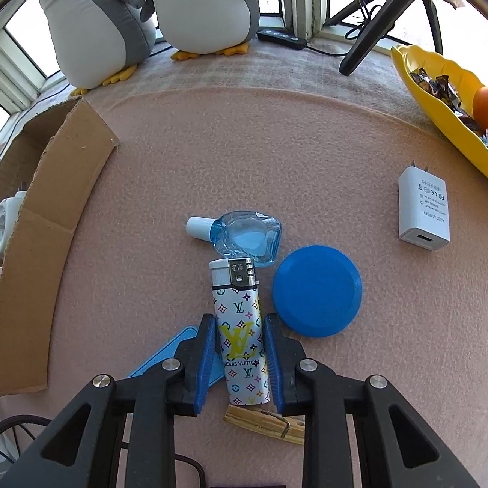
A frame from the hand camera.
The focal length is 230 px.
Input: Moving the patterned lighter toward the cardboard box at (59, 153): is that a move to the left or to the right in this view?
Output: Left
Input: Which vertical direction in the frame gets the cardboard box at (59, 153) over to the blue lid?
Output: Down
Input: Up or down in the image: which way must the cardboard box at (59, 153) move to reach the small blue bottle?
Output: Down
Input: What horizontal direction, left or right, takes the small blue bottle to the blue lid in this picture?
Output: Right
